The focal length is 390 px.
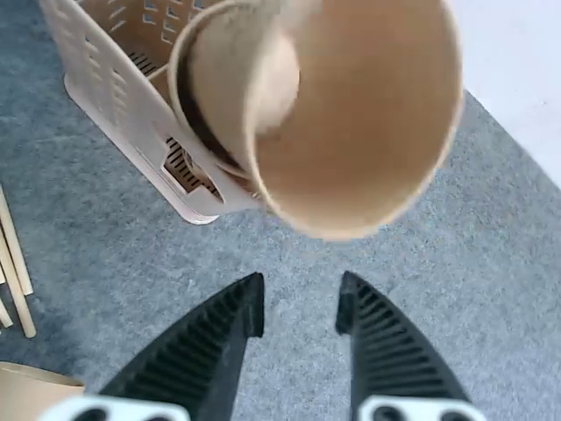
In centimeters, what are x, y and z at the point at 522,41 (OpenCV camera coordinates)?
(20.4, -14.9, 34.7)

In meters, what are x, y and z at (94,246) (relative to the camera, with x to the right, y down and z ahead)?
(-0.134, 0.024, 0.270)

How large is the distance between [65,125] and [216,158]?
18.0cm

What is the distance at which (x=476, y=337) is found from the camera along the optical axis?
395 mm

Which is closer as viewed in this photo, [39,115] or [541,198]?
[39,115]

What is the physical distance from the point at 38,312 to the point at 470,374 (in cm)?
37.5

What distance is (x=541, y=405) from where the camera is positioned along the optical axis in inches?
16.60

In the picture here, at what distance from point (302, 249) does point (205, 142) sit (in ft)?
0.656

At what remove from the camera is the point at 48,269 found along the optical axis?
258 mm

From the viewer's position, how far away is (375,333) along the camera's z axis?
10.0cm

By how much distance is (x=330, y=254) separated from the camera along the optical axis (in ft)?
1.116

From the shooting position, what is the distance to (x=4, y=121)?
255mm

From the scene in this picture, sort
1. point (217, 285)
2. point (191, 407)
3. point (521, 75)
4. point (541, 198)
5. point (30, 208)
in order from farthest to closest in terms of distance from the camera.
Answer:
point (541, 198)
point (521, 75)
point (217, 285)
point (30, 208)
point (191, 407)

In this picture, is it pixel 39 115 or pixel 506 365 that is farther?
pixel 506 365

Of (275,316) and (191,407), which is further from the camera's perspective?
(275,316)

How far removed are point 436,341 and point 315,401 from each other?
0.134 m

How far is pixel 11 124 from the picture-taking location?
0.257 meters

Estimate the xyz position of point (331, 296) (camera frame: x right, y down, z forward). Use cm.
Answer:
(3.5, 7.3, 33.7)

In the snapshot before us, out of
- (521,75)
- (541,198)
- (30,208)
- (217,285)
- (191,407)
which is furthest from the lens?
(541,198)

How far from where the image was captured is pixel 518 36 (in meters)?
0.346

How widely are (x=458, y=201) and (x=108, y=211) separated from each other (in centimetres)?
32.4

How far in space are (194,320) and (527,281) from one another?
435 millimetres

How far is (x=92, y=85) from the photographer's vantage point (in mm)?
218
